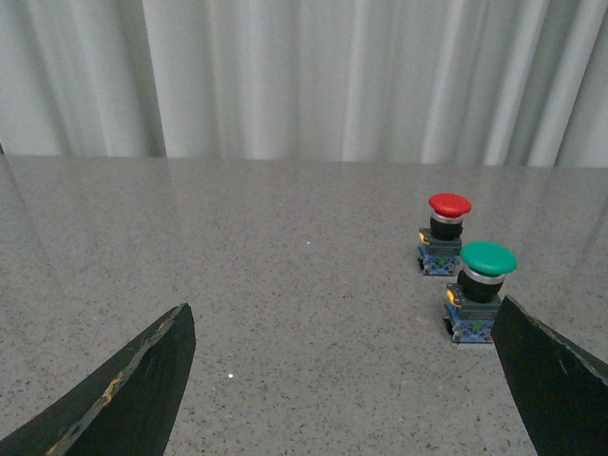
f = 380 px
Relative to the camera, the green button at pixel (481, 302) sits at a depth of 11.0 in.
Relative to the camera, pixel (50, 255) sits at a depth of 16.0 in.
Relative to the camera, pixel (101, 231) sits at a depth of 17.9 in.
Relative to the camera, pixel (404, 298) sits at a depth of 13.5 in.
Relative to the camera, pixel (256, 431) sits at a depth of 9.1 in.
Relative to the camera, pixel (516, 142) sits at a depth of 26.2 in.
